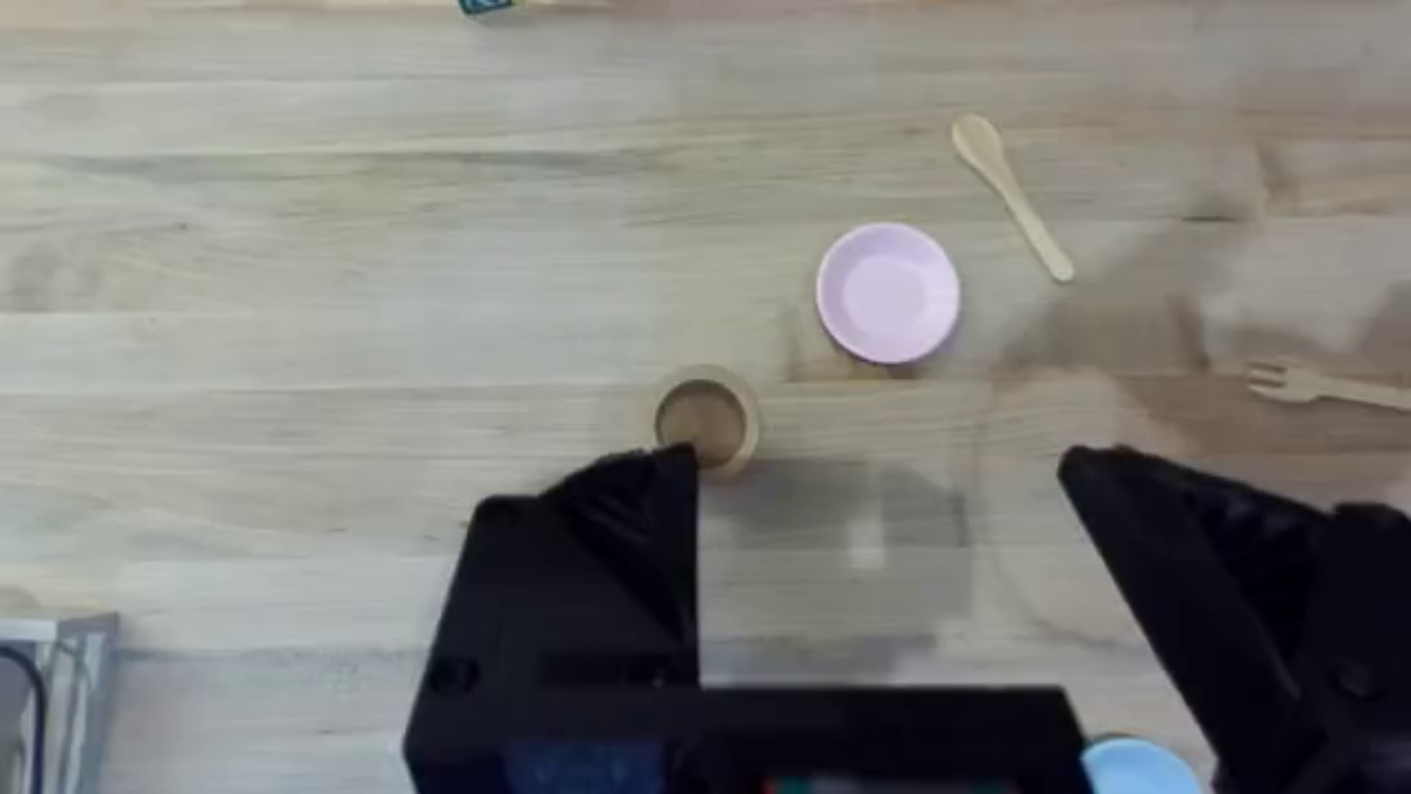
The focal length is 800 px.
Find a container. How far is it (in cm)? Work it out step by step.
Location: (706, 420)
Endpoints: (664, 392), (757, 443)
Span in pixels = √((757 − 664)² + (443 − 392)²) = 106 px
Physical span ≈ 5.1 cm
Depth = focal length × physical span / span in pixels = 800 × 5.1 / 106 = 38.5 cm
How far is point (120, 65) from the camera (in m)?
0.47
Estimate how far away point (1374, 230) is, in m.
0.46
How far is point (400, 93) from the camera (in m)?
0.47
